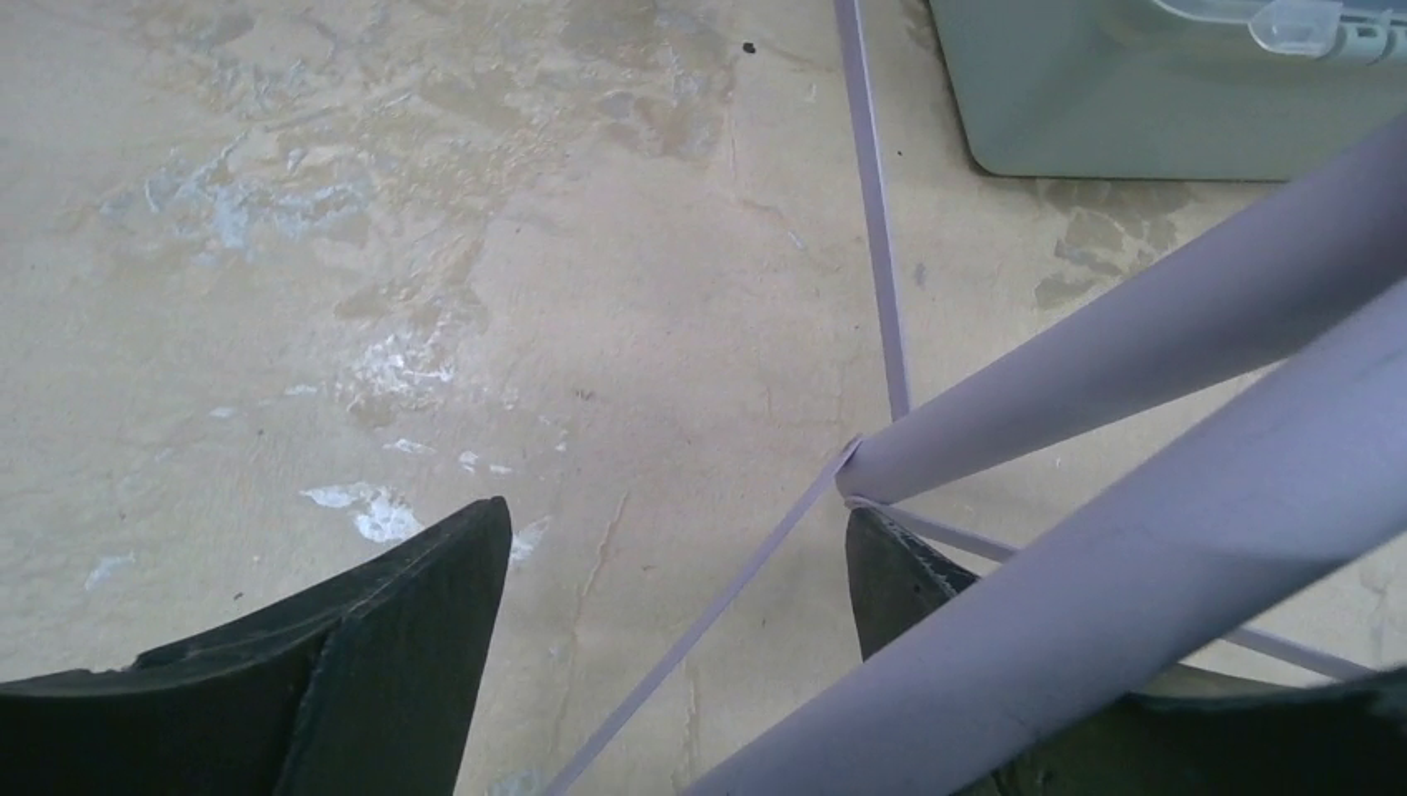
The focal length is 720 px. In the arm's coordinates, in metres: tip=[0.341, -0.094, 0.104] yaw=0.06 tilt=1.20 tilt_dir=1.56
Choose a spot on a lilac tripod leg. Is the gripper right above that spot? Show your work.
Lilac tripod leg: pixel (1268, 498)
Going straight down, the gripper lands at: (631, 572)
Error right in the picture ≈ 0.025 m
Error up in the picture ≈ -0.019 m, ignoring height (the point only appears above the landing spot because of the viewpoint)
Picture right, in the arm's axes = (cos(yaw), sin(yaw)) = (cos(0.06), sin(0.06)) = (0.998, 0.060)
Picture up, in the arm's axes = (-sin(yaw), cos(yaw)) = (-0.060, 0.998)
Move = error right × picture right + error up × picture up = 0.025 × (0.998, 0.060) + (-0.019) × (-0.060, 0.998) = (0.026, -0.017) m
Goal = tip + move = (0.341, -0.094) + (0.026, -0.017) = (0.367, -0.111) m
Length of the move = √(0.026² + (-0.017)²) = 0.031 m
Lined up (within 0.02 m)? 0.031 ≥ 0.02, so no
